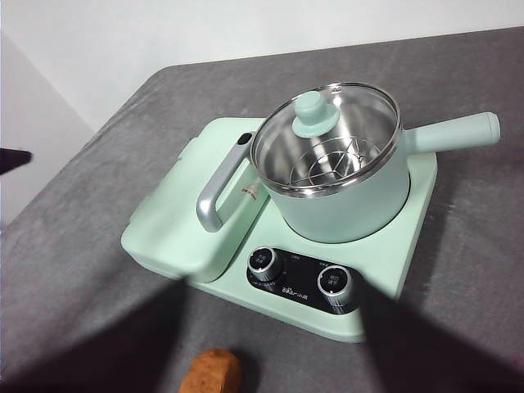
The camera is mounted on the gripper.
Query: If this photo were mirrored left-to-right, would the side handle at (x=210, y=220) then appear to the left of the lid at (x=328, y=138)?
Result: no
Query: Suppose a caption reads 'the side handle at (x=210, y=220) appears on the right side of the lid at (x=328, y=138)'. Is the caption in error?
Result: yes
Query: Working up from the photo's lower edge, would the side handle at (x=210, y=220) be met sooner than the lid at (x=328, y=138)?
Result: yes
